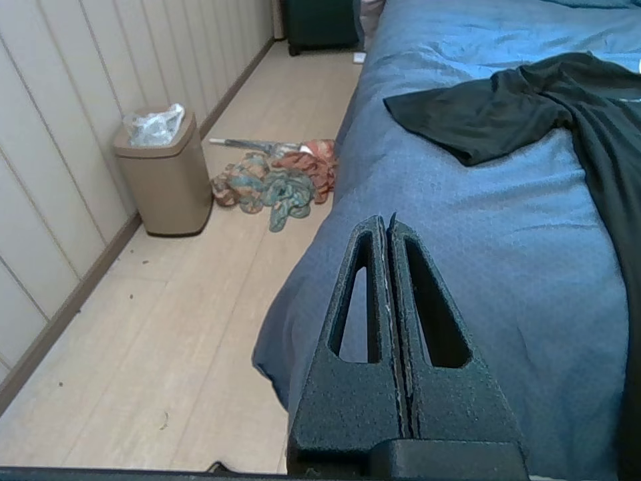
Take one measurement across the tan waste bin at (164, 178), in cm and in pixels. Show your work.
Real size ~ 23.2 cm
Endpoints: (129, 189), (207, 167)
Apparent size = sqrt((207 - 129)**2 + (189 - 167)**2) = 81 px
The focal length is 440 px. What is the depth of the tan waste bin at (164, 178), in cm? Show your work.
Depth = focal length * real size / apparent size = 440 * 23.2 / 81 = 126.0 cm
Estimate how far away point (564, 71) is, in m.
0.649
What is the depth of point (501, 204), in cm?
44.5
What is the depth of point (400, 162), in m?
0.502
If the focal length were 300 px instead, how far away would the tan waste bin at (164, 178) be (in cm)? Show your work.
Depth = focal length * real size / apparent size = 300 * 23.2 / 81 = 85.9 cm
